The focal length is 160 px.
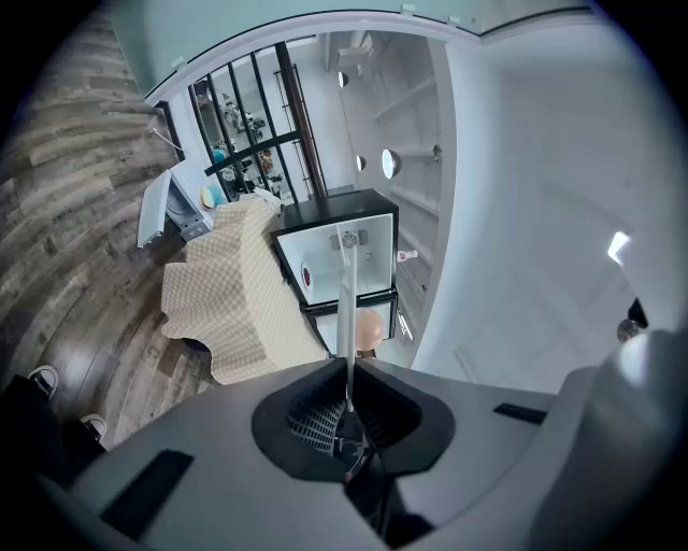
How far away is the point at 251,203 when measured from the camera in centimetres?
51.0

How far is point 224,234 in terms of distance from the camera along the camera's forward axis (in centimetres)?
42.6

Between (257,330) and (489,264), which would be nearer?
(257,330)

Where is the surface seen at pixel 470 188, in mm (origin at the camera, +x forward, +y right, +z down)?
(1241, 1226, -854)

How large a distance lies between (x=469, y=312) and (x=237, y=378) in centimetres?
340.6

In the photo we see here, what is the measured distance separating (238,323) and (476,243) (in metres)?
2.361

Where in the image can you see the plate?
(346, 308)

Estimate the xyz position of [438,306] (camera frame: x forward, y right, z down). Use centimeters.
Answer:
(235.9, 148.5, 47.9)

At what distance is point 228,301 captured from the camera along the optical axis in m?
0.384

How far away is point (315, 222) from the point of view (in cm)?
53.0

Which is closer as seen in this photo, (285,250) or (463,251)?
(285,250)

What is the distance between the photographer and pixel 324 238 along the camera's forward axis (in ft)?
2.631

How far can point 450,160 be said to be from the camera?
112.7 centimetres

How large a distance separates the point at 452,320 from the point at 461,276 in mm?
1174

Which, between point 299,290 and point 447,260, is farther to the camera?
point 447,260

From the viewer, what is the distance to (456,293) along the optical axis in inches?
87.27

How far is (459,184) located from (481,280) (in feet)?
5.258

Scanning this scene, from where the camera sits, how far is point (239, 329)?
0.393 m
